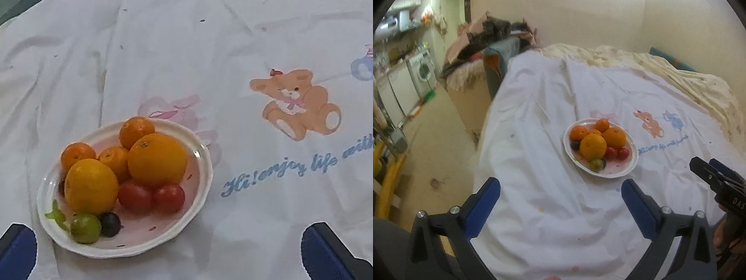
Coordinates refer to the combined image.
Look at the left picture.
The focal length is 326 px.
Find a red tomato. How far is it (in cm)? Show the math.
Position in the image: (168, 197)
Opposite edges: (152, 199), (185, 199)
Size in the image = 185 − 152 = 33 px
Physical size ≈ 3.3 cm
Depth = focal length × physical size ÷ size in the image = 326 × 3.3 ÷ 33 = 32.6 cm
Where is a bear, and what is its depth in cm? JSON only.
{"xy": [295, 102], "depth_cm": 39.0}
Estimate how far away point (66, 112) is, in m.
0.482
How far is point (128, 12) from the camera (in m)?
0.638
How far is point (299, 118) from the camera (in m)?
0.370
